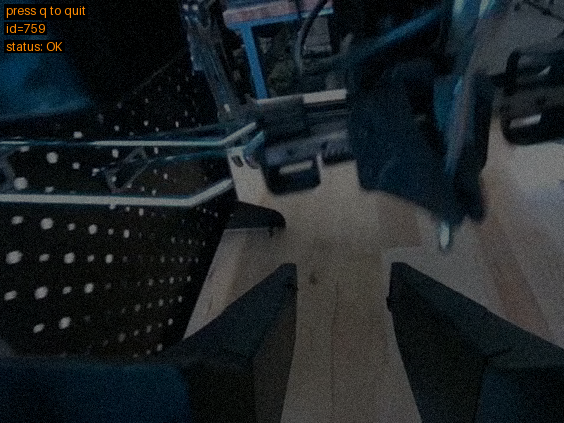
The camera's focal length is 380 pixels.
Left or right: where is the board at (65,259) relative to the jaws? Left.
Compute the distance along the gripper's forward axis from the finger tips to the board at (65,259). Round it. Approx. 4 inches.
